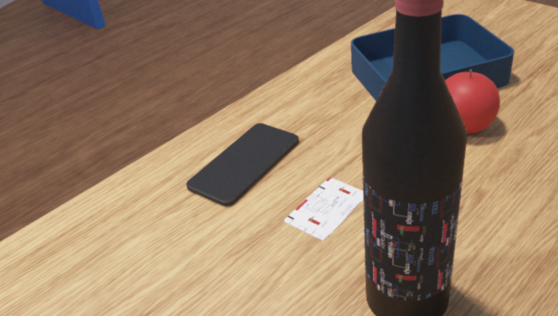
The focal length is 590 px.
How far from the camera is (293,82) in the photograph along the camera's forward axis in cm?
86.5

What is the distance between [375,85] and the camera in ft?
2.592

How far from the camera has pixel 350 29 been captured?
259.3 centimetres

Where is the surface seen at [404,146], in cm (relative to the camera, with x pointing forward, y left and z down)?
(40.1, -8.6, -0.8)

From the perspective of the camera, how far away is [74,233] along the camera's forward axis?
661 millimetres

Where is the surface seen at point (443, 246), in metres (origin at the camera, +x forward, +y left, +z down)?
(0.459, -0.129, 0.069)

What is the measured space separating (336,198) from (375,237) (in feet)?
0.629

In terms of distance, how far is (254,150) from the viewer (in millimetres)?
731

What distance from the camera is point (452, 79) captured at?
0.704 m

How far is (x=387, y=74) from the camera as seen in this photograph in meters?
0.848

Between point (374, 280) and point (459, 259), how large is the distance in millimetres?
117

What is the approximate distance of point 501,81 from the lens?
792mm

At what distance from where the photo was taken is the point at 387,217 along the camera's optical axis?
443 millimetres

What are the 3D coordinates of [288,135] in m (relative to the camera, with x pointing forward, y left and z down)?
(0.748, -0.012, -0.028)

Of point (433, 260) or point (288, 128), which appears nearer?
point (433, 260)

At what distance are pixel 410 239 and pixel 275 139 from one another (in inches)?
12.84

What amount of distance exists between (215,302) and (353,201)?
0.189 meters

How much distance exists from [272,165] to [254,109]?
0.443 feet

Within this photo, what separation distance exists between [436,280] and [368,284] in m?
0.065
